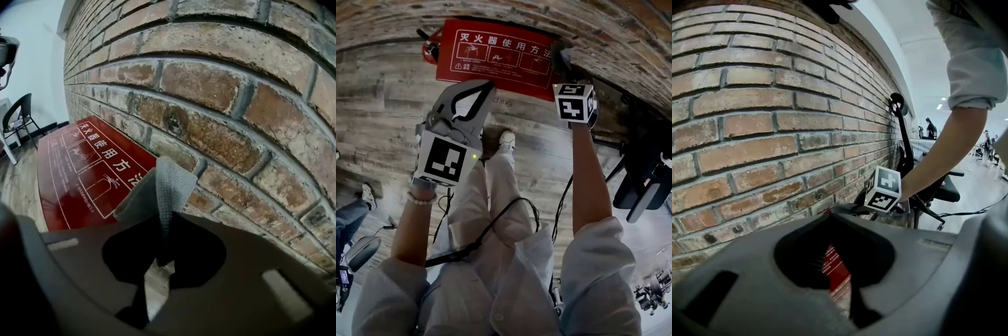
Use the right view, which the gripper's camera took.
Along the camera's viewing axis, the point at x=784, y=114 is 201 mm out.
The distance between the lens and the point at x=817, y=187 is 323 mm.
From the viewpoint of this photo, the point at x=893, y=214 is 277 mm away.
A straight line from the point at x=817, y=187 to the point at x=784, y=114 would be 240 mm long.
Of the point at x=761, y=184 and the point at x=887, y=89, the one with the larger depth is the point at x=887, y=89.
